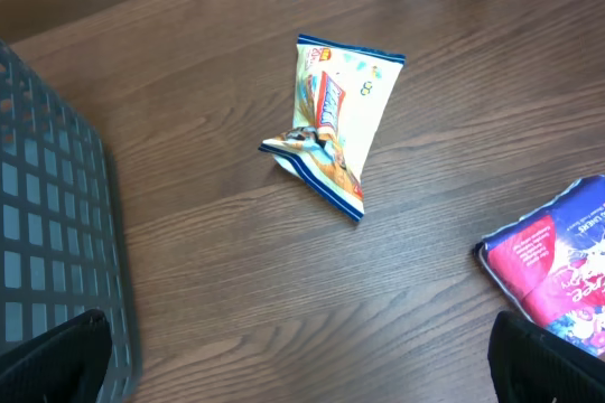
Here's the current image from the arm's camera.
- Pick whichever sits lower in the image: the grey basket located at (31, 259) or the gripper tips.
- the gripper tips
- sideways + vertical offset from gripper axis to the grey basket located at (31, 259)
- left by 0.198 metres, then down by 0.087 metres
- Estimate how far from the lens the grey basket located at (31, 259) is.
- 0.274 metres
